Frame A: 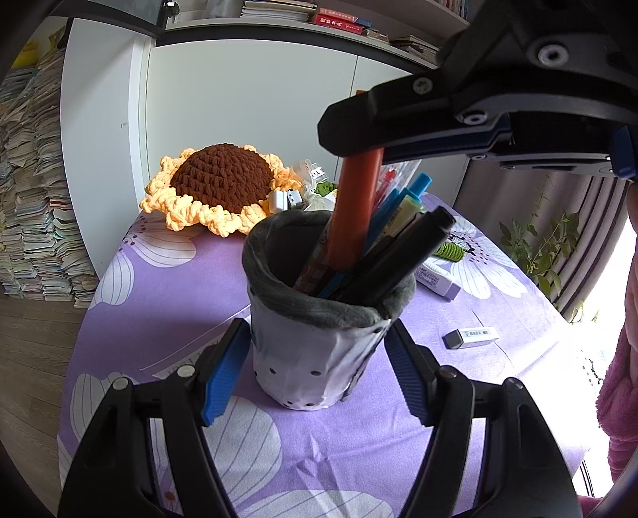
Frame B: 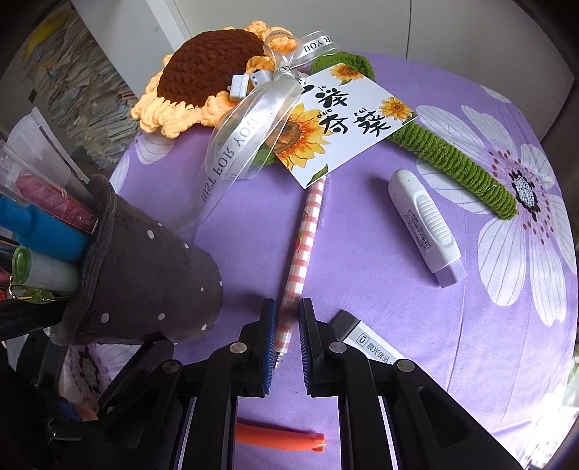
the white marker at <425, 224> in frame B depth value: 108 mm.
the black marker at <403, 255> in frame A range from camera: 73 mm.
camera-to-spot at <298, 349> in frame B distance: 120 mm.
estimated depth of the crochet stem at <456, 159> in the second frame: 118 mm.
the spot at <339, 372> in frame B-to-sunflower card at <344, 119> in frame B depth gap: 65 mm.
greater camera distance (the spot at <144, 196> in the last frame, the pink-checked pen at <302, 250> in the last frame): The spot at <144, 196> in the last frame.
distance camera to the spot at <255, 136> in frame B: 123 mm.
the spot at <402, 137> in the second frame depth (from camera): 134 mm.
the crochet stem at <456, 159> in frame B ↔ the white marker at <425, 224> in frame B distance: 68 mm.
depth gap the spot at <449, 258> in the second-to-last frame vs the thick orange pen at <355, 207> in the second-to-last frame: 217 mm.
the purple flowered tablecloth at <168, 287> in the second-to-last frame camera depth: 186 mm.
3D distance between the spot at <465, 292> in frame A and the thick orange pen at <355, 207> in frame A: 239 mm.
